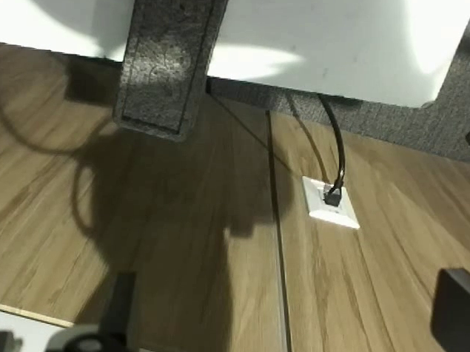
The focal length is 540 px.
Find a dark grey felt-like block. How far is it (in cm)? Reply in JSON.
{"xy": [180, 1], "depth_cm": 29.7}
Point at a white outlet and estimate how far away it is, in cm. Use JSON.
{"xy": [338, 214], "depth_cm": 87.3}
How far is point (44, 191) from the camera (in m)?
0.709
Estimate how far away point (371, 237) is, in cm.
83.9
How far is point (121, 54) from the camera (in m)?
0.349
